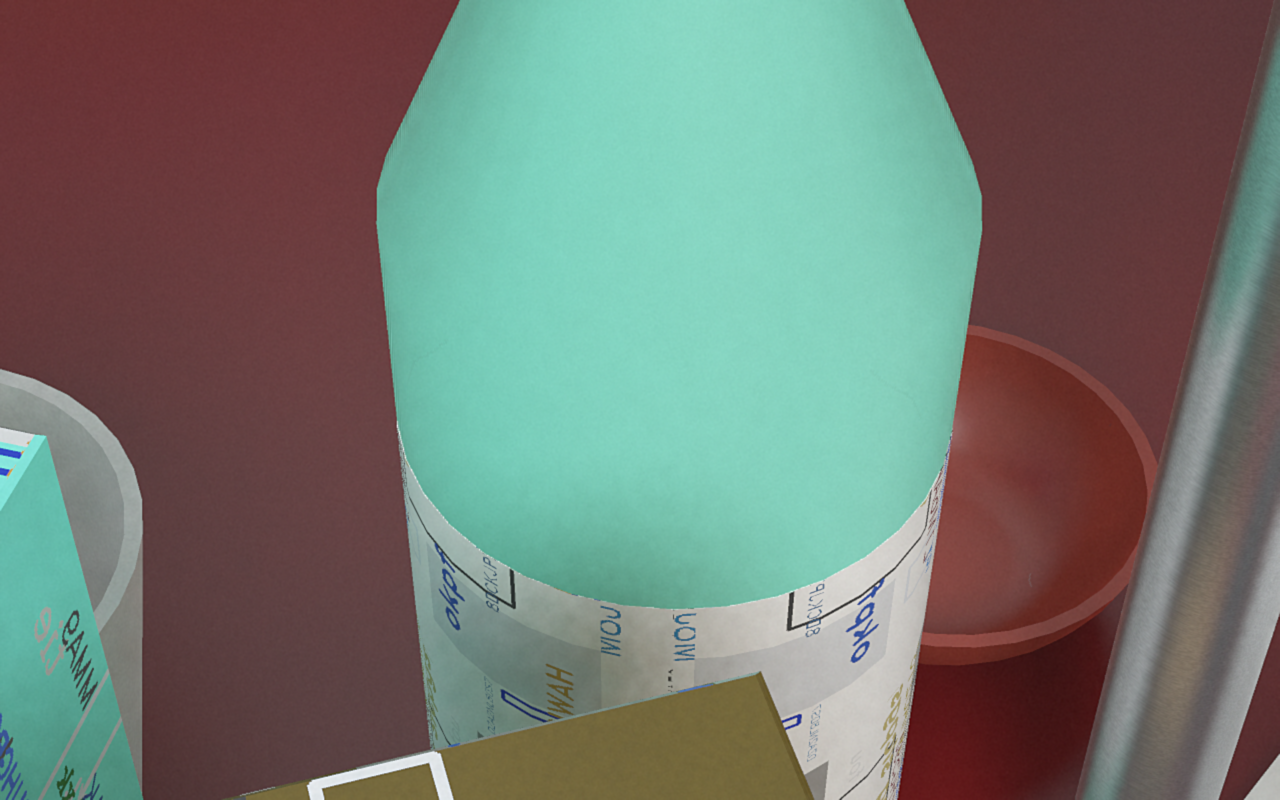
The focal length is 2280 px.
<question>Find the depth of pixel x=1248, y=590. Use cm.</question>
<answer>30.8 cm</answer>
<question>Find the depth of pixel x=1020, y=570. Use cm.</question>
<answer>48.0 cm</answer>
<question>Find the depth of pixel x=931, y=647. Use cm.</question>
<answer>43.5 cm</answer>
